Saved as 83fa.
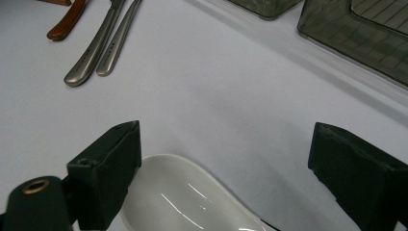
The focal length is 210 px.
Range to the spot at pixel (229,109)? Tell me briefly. Estimated at 5.8 in.
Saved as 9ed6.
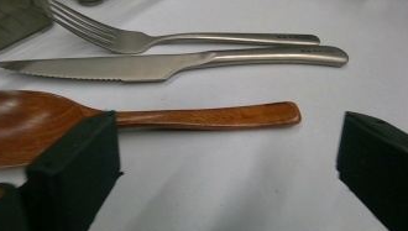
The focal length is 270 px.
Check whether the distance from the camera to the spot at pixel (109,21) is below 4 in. no
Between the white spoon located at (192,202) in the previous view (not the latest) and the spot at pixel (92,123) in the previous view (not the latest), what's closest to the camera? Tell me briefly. The white spoon located at (192,202) in the previous view (not the latest).
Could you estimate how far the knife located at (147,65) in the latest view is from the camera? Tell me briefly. That's 6.5 in.
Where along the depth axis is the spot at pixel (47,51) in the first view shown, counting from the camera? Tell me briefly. The camera is 8.1 in from the spot at pixel (47,51) in the first view shown.
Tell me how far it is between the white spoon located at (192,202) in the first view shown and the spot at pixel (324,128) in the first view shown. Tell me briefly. I get 2.8 in.
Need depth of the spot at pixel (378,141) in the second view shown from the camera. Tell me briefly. I'd say 3.0 in.
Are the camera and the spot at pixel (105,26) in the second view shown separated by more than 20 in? no
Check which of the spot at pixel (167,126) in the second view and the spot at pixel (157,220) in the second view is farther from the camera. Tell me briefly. The spot at pixel (167,126) in the second view is more distant.
